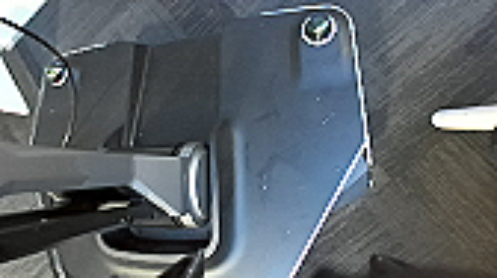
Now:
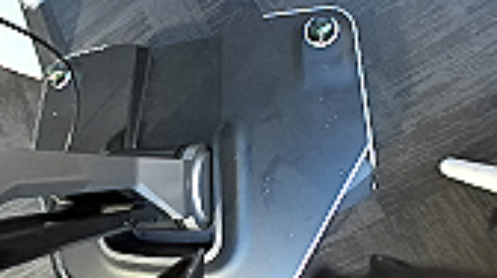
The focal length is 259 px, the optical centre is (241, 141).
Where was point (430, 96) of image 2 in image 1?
[408, 56]
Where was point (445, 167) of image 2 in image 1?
[437, 118]
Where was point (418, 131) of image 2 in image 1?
[404, 92]
